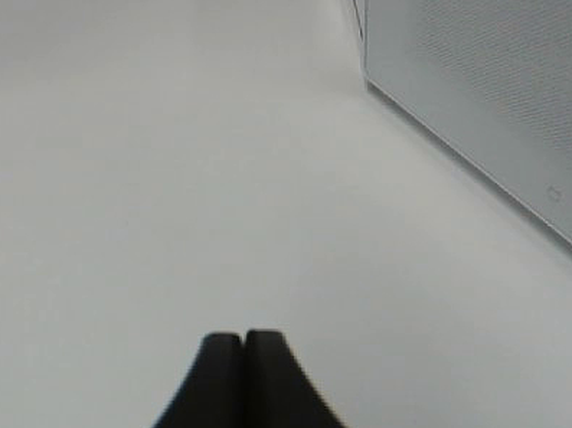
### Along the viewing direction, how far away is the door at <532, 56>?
Looks like 39.2 cm.

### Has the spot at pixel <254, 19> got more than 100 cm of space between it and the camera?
No

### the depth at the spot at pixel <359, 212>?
47.8 cm.

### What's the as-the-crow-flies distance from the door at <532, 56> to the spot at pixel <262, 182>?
Around 19.5 cm.

